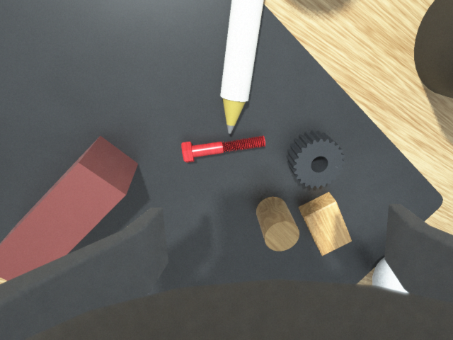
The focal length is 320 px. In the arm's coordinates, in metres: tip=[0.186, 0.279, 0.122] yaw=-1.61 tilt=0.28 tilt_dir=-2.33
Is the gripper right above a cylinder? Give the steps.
Cylinder: at (277, 224)
Going straight down, the gripper lands at: (236, 132)
Offset right in the image: about 0.019 m
Offset up in the image: about -0.055 m
Image right, in the arm's axes = (cos(yaw), sin(yaw)) = (cos(-1.61), sin(-1.61)) = (-0.039, -0.999)
Image up, in the arm's axes = (-sin(yaw), cos(yaw)) = (0.999, -0.039)
Move = offset right * image right + offset up * image up = 0.019 * (-0.039, -0.999) + (-0.055) * (0.999, -0.039) = (-0.056, -0.017) m
Target = tip + move = (0.186, 0.279) + (-0.056, -0.017) = (0.130, 0.262) m
Distance to move = sqrt((-0.056)^2 + (-0.017)^2) = 0.059 m
Lined up (within 0.02 m)? 0.059 >= 0.02, so no
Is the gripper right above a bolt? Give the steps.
Bolt: at (219, 147)
Going straight down, the gripper lands at: (236, 132)
Offset right in the image: about -0.013 m
Offset up in the image: about -0.006 m
Image right, in the arm's axes = (cos(yaw), sin(yaw)) = (cos(-1.61), sin(-1.61)) = (-0.039, -0.999)
Image up, in the arm's axes = (-sin(yaw), cos(yaw)) = (0.999, -0.039)
Move = offset right * image right + offset up * image up = -0.013 * (-0.039, -0.999) + (-0.006) * (0.999, -0.039) = (-0.005, 0.013) m
Target = tip + move = (0.186, 0.279) + (-0.005, 0.013) = (0.181, 0.292) m
Distance to move = sqrt((-0.005)^2 + 0.013^2) = 0.014 m
Lined up (within 0.02 m)? 0.014 < 0.02, so yes
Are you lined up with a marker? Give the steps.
Marker: at (240, 57)
Going straight down, the gripper lands at: (236, 132)
Offset right in the image: about 0.003 m
Offset up in the image: about 0.051 m
Image right, in the arm's axes = (cos(yaw), sin(yaw)) = (cos(-1.61), sin(-1.61)) = (-0.039, -0.999)
Image up, in the arm's axes = (-sin(yaw), cos(yaw)) = (0.999, -0.039)
Move = offset right * image right + offset up * image up = 0.003 * (-0.039, -0.999) + 0.051 * (0.999, -0.039) = (0.051, -0.005) m
Target = tip + move = (0.186, 0.279) + (0.051, -0.005) = (0.237, 0.274) m
Distance to move = sqrt(0.051^2 + (-0.005)^2) = 0.051 m
Lined up (within 0.02 m)? 0.051 >= 0.02, so no
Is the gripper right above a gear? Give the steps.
Gear: at (320, 165)
Going straight down, the gripper lands at: (236, 132)
Offset right in the image: about 0.057 m
Offset up in the image: about -0.026 m
Image right, in the arm's axes = (cos(yaw), sin(yaw)) = (cos(-1.61), sin(-1.61)) = (-0.039, -0.999)
Image up, in the arm's axes = (-sin(yaw), cos(yaw)) = (0.999, -0.039)
Move = offset right * image right + offset up * image up = 0.057 * (-0.039, -0.999) + (-0.026) * (0.999, -0.039) = (-0.028, -0.056) m
Target = tip + move = (0.186, 0.279) + (-0.028, -0.056) = (0.158, 0.223) m
Distance to move = sqrt((-0.028)^2 + (-0.056)^2) = 0.063 m
Lined up (within 0.02 m)? 0.063 >= 0.02, so no
